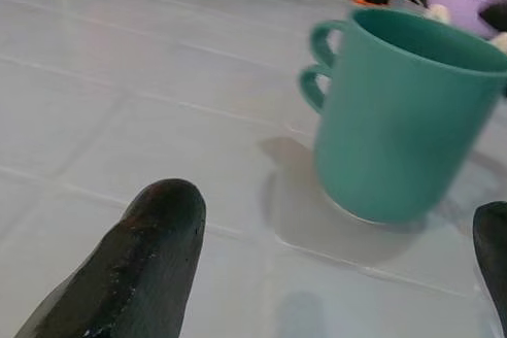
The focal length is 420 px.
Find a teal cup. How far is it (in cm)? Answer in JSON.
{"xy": [409, 99], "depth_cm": 17.8}
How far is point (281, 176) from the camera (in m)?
0.246
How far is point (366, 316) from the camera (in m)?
0.180
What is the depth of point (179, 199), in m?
0.089
